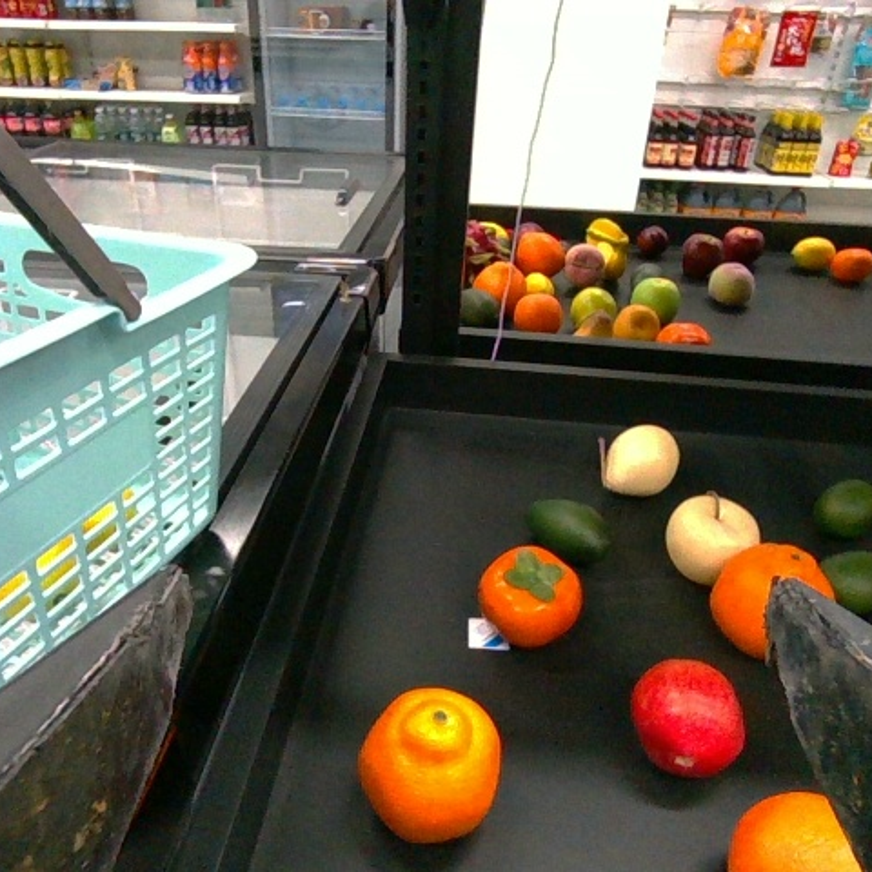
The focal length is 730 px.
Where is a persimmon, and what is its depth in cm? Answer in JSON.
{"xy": [529, 596], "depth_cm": 59.9}
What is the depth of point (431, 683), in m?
0.586
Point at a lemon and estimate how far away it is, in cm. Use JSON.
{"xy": [814, 253], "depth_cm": 152.2}
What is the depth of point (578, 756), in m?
0.532
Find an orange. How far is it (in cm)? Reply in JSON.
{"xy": [429, 762], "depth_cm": 45.2}
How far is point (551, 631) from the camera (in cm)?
60.0
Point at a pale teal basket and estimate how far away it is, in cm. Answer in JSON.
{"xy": [15, 420], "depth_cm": 29.3}
